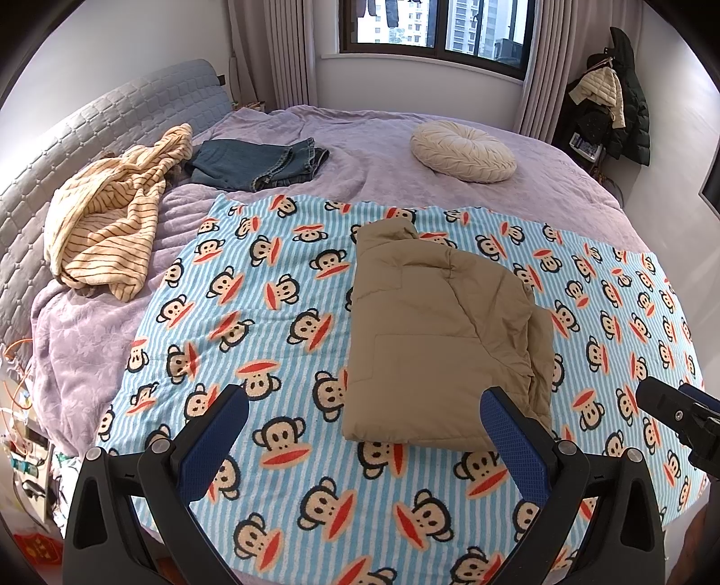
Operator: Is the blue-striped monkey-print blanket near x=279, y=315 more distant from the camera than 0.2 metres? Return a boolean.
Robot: True
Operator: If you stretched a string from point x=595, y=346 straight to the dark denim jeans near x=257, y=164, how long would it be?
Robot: 1.061 metres.
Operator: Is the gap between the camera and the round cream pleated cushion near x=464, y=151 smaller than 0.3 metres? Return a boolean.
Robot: False
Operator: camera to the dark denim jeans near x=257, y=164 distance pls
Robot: 0.778 metres.
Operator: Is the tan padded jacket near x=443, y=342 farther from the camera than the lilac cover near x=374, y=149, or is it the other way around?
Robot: The lilac cover.
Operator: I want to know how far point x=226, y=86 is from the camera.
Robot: 1.321 metres.
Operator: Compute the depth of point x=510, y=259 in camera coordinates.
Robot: 0.559 metres.
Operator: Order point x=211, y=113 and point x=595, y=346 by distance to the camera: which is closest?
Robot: Point x=595, y=346.
